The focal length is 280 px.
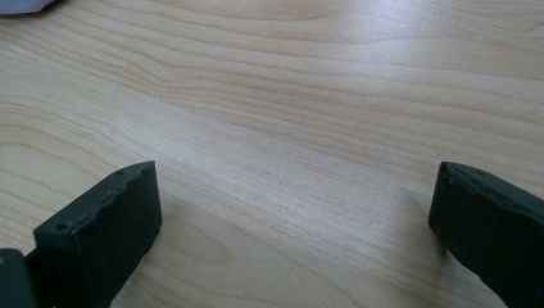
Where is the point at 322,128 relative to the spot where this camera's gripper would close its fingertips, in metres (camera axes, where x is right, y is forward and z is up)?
(0.012, 0.001, 0.017)

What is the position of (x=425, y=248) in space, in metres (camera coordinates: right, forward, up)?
(0.051, 0.093, -0.032)

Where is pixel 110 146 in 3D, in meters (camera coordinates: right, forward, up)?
(-0.064, 0.110, 0.003)

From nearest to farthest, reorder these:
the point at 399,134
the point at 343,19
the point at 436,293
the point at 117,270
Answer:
the point at 117,270, the point at 436,293, the point at 399,134, the point at 343,19

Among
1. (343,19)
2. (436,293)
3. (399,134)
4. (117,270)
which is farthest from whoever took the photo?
(343,19)

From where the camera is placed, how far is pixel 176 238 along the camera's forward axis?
9.4 cm

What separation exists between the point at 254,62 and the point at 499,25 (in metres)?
0.127

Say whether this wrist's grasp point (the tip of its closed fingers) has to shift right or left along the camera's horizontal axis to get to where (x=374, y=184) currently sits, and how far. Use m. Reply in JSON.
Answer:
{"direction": "right", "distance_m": 0.029}

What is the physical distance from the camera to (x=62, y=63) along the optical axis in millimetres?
130

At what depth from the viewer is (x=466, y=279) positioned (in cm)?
8.8

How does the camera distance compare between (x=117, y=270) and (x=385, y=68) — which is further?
(x=385, y=68)

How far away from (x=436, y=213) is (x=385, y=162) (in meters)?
0.029

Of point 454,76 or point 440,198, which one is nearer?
point 440,198

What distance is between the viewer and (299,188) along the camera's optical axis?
4.02 inches

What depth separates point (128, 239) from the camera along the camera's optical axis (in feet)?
0.225

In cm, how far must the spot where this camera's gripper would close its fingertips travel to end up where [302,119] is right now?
2.1

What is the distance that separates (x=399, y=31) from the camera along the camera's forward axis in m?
0.140

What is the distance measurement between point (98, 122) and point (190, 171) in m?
0.047

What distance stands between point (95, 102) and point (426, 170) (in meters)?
0.139

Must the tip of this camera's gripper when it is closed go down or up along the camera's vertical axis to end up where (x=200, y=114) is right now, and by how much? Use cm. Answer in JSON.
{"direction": "up", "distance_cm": 2.3}

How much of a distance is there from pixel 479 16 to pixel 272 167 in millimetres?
139

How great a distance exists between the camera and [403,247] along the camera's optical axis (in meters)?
0.093

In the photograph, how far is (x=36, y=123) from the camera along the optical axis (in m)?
0.115

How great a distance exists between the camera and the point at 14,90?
0.404 ft

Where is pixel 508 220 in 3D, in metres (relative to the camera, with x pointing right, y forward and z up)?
(0.052, 0.061, -0.015)
